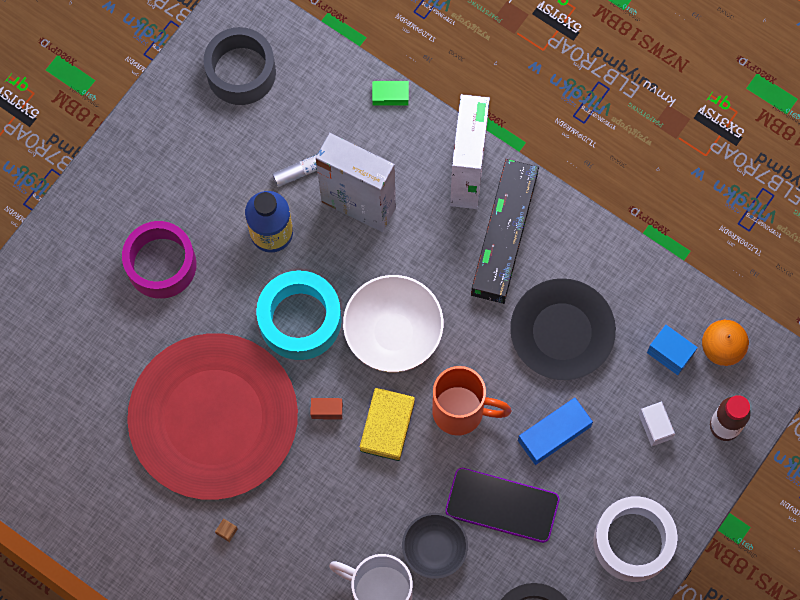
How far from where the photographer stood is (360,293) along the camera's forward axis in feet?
9.011

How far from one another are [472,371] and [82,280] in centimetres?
56.7

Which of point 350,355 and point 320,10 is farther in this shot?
point 320,10

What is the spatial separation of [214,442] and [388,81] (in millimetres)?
565

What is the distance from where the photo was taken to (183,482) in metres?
2.705

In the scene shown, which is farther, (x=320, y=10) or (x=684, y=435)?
(x=320, y=10)

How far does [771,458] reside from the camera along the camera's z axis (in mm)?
3334

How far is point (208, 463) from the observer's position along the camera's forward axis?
2.720 m

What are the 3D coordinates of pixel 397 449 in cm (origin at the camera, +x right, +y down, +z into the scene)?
(-0.3, 19.9, 270.0)

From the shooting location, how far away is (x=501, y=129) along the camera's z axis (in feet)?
11.471

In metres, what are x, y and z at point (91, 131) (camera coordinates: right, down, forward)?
(-0.533, -0.291, 3.501)

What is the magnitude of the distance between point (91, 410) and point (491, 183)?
635mm

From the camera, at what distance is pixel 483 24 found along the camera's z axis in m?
3.551

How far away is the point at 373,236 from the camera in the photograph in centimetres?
281.1

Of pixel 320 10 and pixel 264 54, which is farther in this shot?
pixel 320 10

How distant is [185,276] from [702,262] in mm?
1049

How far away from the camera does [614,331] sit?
108.37 inches
